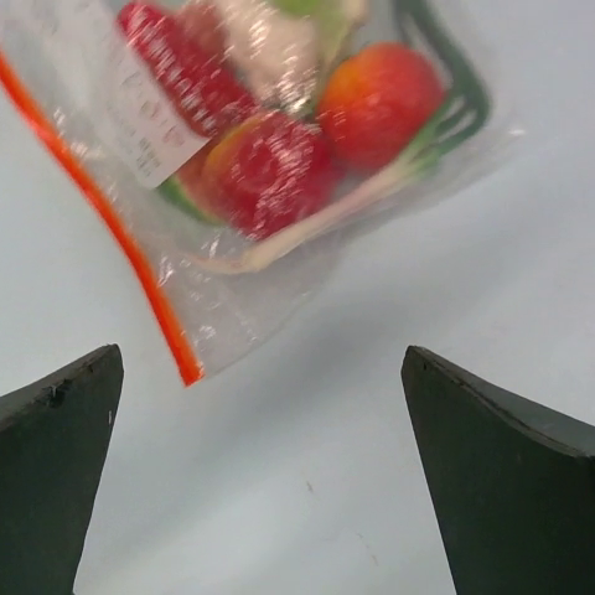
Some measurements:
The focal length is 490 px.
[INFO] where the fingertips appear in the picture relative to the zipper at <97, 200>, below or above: Below.
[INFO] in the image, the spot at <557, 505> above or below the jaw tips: Below.
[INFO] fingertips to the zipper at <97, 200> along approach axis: 17.9 cm.
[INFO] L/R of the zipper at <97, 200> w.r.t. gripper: Left.
